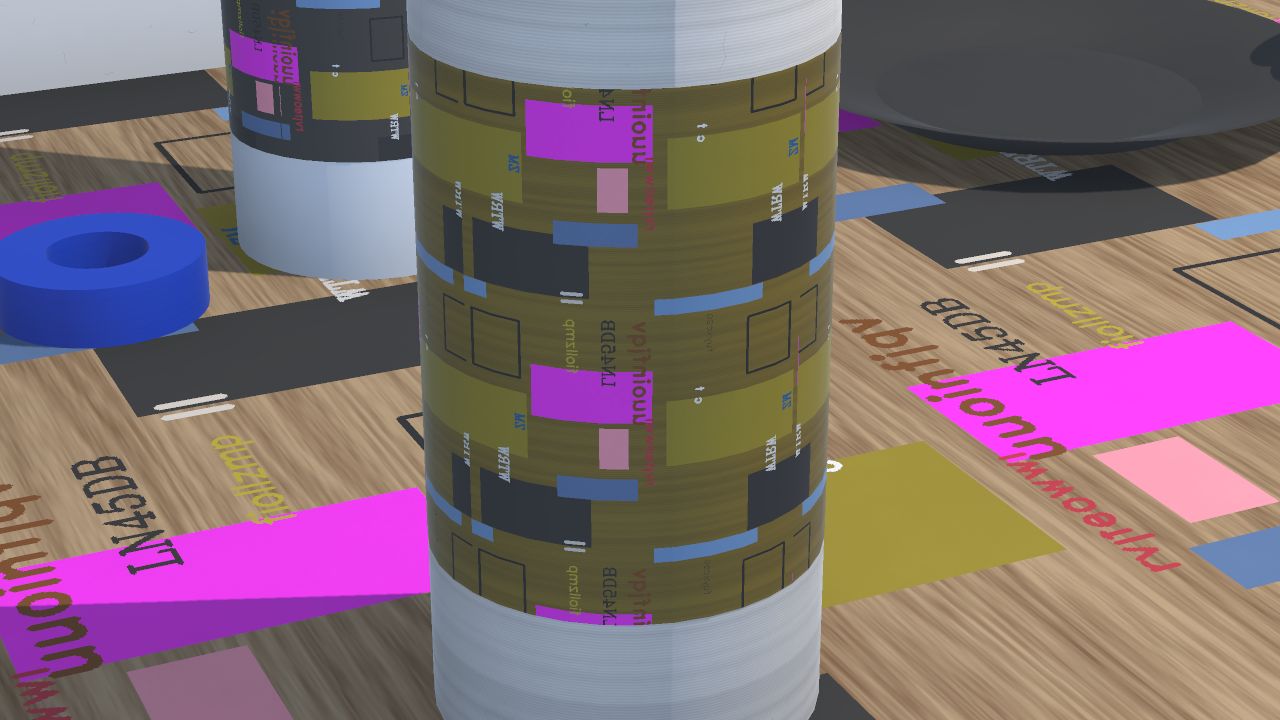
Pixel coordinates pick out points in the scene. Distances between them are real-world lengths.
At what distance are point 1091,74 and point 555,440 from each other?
21.36 inches

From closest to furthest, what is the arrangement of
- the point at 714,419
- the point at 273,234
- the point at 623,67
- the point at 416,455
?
1. the point at 623,67
2. the point at 714,419
3. the point at 416,455
4. the point at 273,234

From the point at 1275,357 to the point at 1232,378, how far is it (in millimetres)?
22

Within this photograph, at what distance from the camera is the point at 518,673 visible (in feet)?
1.67

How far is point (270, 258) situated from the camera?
2.587ft

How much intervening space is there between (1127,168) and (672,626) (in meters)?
0.43

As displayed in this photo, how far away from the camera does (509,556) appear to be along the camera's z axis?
0.50 meters

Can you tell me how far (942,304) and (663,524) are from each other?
0.953 feet

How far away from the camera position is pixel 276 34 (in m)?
0.75

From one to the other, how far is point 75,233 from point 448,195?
320mm

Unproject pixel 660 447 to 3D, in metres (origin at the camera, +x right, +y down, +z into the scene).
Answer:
(0.004, 0.017, 0.482)

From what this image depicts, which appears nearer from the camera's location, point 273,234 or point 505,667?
point 505,667

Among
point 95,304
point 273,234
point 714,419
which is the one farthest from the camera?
point 273,234

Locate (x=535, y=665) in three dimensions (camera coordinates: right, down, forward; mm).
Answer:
(-22, 64, 507)

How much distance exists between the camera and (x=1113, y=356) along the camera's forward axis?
0.72m

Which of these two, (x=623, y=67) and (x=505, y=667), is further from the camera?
(x=505, y=667)

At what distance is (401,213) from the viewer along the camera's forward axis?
77.4cm

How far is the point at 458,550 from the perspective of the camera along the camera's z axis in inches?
20.12

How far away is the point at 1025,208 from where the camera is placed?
841 millimetres

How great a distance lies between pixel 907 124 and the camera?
86.2 centimetres

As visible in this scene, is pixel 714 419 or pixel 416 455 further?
pixel 416 455

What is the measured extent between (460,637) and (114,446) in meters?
0.18

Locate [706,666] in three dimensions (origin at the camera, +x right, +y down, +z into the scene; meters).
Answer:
(0.014, 0.064, 0.506)
